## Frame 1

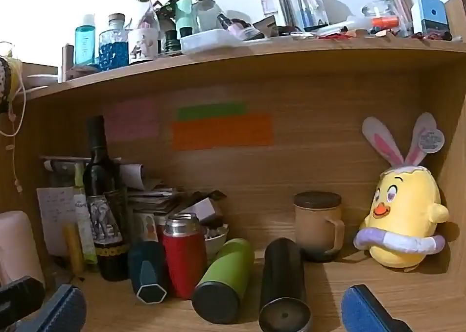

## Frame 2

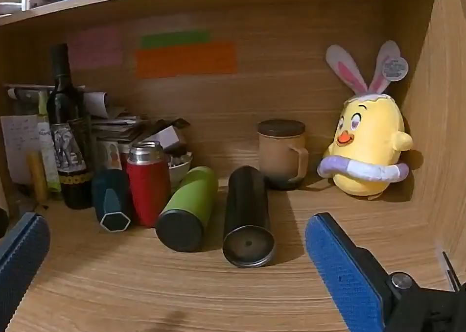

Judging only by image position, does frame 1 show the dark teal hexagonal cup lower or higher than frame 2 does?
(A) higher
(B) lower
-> (B) lower
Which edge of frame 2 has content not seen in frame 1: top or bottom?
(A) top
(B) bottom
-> (B) bottom
